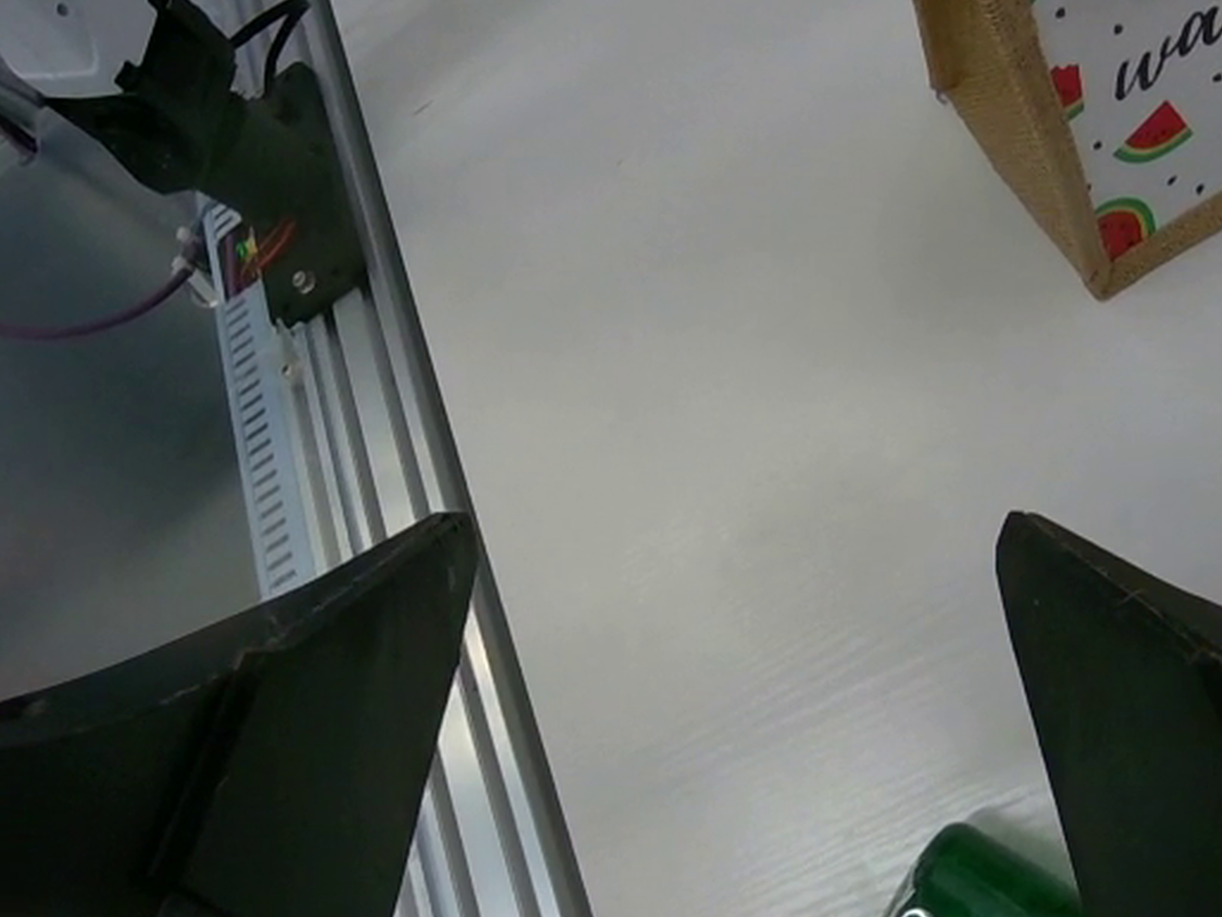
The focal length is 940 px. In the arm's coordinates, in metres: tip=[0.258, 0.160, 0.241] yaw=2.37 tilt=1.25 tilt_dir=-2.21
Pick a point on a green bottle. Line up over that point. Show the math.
Green bottle: pixel (975, 911)
Going straight down, the gripper lands at: (973, 665)
Error right in the image ≈ 0.000 m
Error up in the image ≈ -0.078 m
Image right, in the arm's axes = (cos(yaw), sin(yaw)) = (cos(2.37), sin(2.37)) = (-0.717, 0.697)
Image up, in the arm's axes = (-sin(yaw), cos(yaw)) = (-0.697, -0.717)
Move = error right × image right + error up × image up = 0.000 × (-0.717, 0.697) + (-0.078) × (-0.697, -0.717) = (0.054, 0.056) m
Goal = tip + move = (0.258, 0.160) + (0.054, 0.056) = (0.312, 0.216) m
Distance to move = √(0.054² + 0.056²) = 0.078 m
Lined up already (within 0.02 m)? 0.078 ≥ 0.02, so no
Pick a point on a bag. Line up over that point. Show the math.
Bag: pixel (1166, 58)
Going straight down, the gripper lands at: (973, 665)
Error right in the image ≈ 0.092 m
Error up in the image ≈ 0.179 m
Image right, in the arm's axes = (cos(yaw), sin(yaw)) = (cos(2.37), sin(2.37)) = (-0.717, 0.697)
Image up, in the arm's axes = (-sin(yaw), cos(yaw)) = (-0.697, -0.717)
Move = error right × image right + error up × image up = 0.092 × (-0.717, 0.697) + 0.179 × (-0.697, -0.717) = (-0.191, -0.064) m
Goal = tip + move = (0.258, 0.160) + (-0.191, -0.064) = (0.067, 0.096) m
Distance to move = √((-0.191)² + (-0.064)²) = 0.201 m
Lined up already (within 0.02 m)? 0.201 ≥ 0.02, so no
